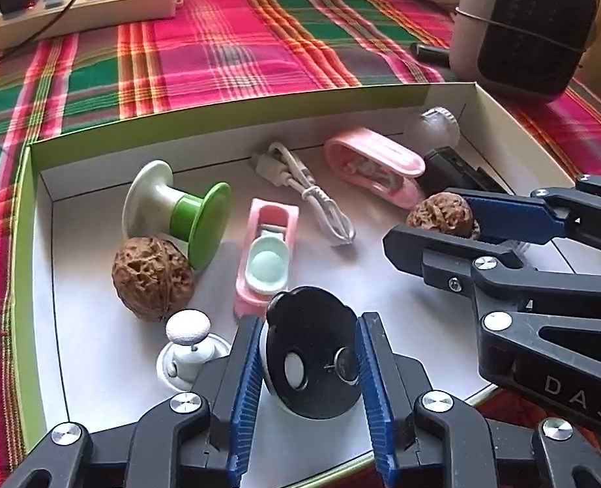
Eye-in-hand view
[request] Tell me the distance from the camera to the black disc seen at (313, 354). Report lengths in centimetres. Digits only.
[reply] 10.9
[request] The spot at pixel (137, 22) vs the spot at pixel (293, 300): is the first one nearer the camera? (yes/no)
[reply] No.
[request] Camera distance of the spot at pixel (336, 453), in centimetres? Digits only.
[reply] 11.9
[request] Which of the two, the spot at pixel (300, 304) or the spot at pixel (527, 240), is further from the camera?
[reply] spot at pixel (527, 240)
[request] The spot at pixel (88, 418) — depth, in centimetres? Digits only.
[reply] 11.1
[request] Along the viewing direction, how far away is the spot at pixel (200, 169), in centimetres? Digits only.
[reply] 18.3
